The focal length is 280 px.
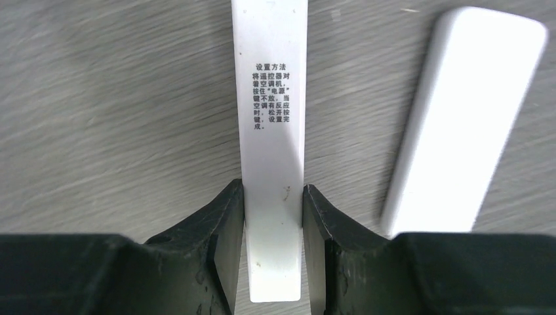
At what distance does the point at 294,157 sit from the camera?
0.413ft

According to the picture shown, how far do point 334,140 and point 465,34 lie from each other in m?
0.08

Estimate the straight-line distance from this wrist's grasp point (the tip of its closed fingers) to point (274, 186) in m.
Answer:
0.02

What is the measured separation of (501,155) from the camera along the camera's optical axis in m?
0.18

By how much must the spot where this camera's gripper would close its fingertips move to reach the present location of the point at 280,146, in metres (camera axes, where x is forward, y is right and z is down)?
(-0.026, 0.004, -0.022)

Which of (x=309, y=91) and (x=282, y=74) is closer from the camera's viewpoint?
(x=282, y=74)

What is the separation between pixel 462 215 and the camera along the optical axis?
167 mm

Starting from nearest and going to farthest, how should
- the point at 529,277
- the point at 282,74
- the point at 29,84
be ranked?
the point at 529,277
the point at 282,74
the point at 29,84

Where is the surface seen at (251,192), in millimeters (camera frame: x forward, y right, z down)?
(131, -13, 16)

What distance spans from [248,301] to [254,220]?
91mm

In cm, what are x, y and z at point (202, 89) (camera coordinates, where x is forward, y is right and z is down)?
(15.4, -4.2, -3.8)

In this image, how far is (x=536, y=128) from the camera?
17.6cm

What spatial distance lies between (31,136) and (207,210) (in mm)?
126

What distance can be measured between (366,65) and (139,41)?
12.2cm

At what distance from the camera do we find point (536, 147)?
7.07 inches

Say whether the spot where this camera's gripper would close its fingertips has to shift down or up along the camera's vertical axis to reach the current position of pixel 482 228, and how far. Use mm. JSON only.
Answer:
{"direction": "down", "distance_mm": 31}

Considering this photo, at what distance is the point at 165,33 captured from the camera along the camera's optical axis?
0.14 metres

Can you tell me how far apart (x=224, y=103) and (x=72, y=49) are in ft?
0.27

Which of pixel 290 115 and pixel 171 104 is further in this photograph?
pixel 171 104

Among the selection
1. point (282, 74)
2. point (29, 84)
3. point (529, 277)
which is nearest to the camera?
point (529, 277)

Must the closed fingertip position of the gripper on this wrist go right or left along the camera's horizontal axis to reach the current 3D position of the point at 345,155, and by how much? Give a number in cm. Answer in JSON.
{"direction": "right", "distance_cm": 4.3}

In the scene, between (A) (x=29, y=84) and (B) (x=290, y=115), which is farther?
(A) (x=29, y=84)

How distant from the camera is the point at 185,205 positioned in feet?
0.56

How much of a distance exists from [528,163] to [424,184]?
8.2cm

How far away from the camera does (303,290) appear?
0.20 meters

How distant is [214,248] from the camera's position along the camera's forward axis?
0.232 ft

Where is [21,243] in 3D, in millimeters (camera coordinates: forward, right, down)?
(34, -31, 10)
